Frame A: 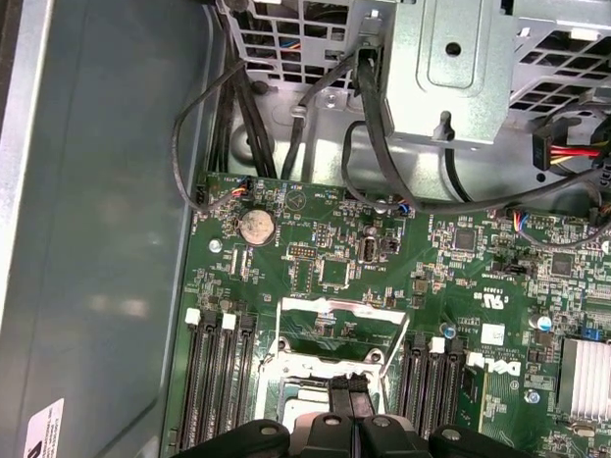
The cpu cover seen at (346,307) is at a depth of 226 millimetres.
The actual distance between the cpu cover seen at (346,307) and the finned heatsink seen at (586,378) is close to 141 millimetres.
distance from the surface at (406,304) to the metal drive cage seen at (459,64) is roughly 132 millimetres
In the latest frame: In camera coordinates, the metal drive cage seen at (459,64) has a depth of 153 millimetres.
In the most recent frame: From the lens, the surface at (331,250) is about 230 millimetres away.
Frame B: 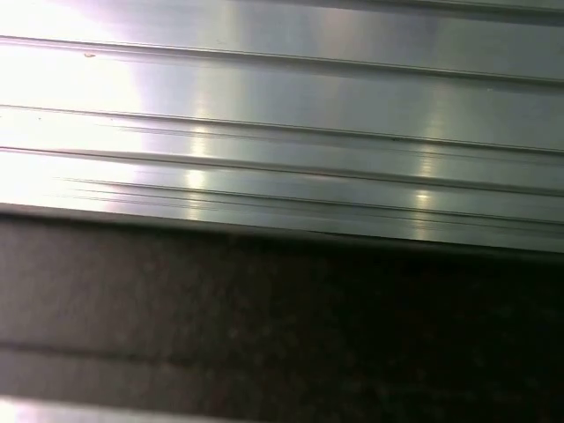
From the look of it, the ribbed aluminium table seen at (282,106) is 195 millimetres from the camera.
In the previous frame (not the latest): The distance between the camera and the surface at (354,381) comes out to 150 millimetres.
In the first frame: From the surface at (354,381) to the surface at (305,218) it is 107 millimetres.
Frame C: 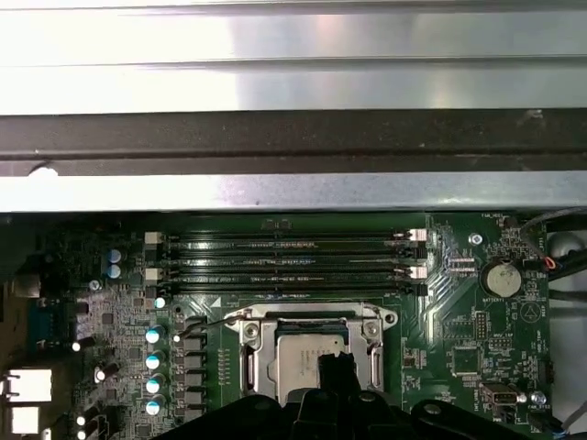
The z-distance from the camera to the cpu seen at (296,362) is 208 millimetres.
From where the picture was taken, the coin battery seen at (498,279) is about 210 millimetres away.
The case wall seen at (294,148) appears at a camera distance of 68 millimetres.
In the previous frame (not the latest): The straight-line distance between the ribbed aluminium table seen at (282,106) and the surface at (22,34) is 155 millimetres.
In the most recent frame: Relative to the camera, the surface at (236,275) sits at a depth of 216 millimetres.
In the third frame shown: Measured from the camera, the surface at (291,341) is 208 millimetres away.
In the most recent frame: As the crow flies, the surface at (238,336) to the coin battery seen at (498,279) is 156 millimetres.
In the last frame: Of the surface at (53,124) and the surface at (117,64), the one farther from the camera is the surface at (117,64).
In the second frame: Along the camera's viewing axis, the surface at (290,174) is 204 millimetres out.
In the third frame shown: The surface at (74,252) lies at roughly 219 millimetres from the camera.
